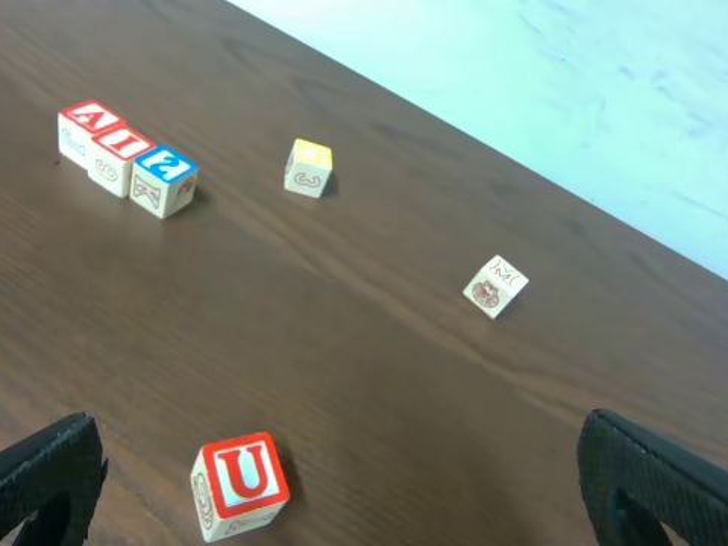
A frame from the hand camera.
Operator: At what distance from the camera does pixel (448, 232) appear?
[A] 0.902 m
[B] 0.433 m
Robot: [B]
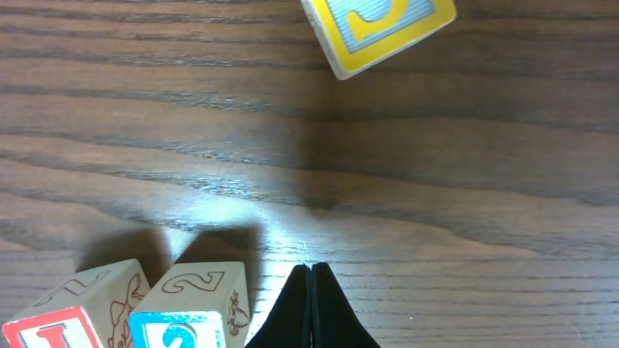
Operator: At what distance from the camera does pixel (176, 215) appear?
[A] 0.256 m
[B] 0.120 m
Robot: [B]
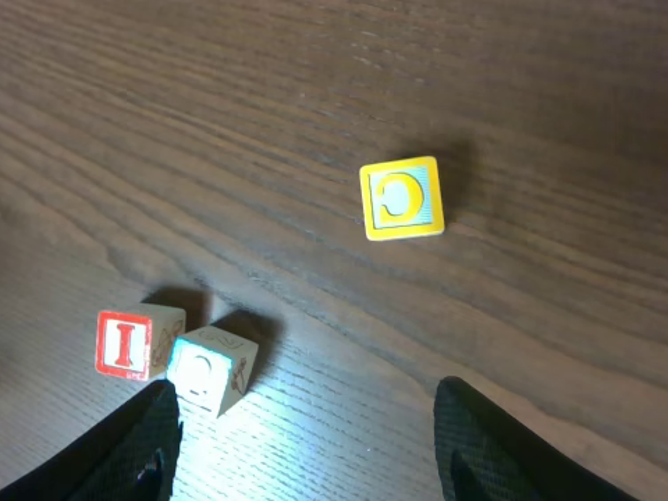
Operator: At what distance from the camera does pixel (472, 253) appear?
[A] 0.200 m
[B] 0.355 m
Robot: [A]
